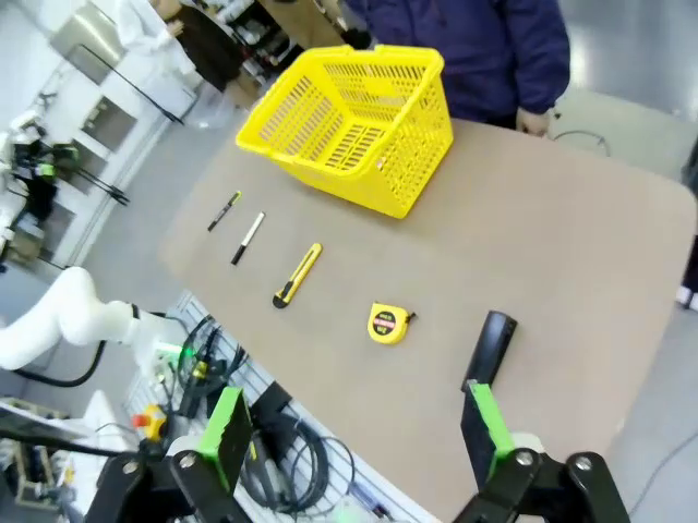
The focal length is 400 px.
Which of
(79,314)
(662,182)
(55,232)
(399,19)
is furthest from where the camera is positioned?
(55,232)

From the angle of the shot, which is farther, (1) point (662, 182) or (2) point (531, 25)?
(2) point (531, 25)

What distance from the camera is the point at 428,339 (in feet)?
1.87

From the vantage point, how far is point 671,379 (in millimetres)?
967

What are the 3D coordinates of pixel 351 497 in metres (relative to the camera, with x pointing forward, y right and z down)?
(0.656, 0.004, 0.423)

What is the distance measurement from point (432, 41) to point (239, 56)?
188.3 centimetres

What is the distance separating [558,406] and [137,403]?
1193 millimetres

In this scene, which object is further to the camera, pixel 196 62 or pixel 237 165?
pixel 196 62

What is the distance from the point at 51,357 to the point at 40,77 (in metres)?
3.01

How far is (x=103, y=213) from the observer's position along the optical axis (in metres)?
3.79

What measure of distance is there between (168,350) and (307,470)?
52.8cm

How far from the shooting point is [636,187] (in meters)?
0.48

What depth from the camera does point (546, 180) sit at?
568mm

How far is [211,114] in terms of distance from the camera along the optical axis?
3.09 metres

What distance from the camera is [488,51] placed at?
0.68m

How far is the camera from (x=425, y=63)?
0.56 metres

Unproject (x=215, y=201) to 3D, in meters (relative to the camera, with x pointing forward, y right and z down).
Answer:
(1.025, -0.366, -0.190)

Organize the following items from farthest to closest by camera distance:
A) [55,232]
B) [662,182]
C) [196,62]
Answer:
[55,232] → [196,62] → [662,182]

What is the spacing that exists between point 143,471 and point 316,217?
0.73 m

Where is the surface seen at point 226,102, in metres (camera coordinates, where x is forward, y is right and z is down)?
(3.029, -1.042, -1.417)

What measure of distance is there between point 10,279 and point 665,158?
16.574 feet

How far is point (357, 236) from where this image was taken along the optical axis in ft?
2.36
